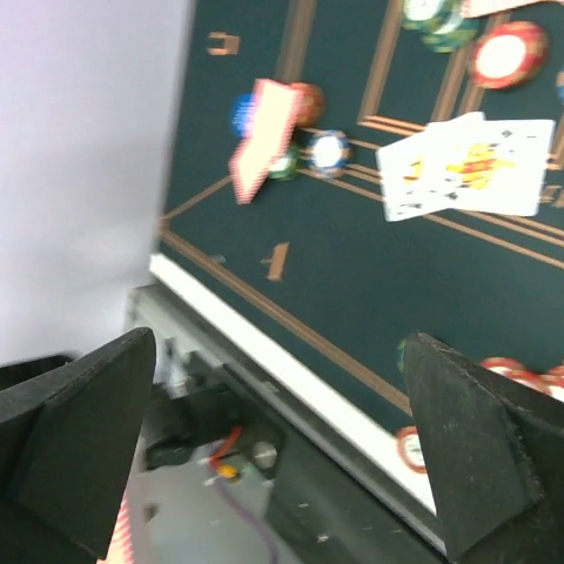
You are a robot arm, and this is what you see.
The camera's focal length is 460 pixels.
**For an arm entering from the right edge of the camera's view, which of the red chip seen at 509,53 or the blue chip seen at 242,108 is first in line? Format: JSON**
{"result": "the red chip"}

**If the arm picks up objects in order from the right of the image to the left, which does it grab first, the red chip seen at 509,53 or the blue chip seen at 242,108? Format: JSON**
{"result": "the red chip"}

**If the blue chip seen at 242,108 and the red chip seen at 509,53 swapped places, would the blue chip seen at 242,108 look bigger to the camera afterward? Format: JSON**
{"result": "yes"}

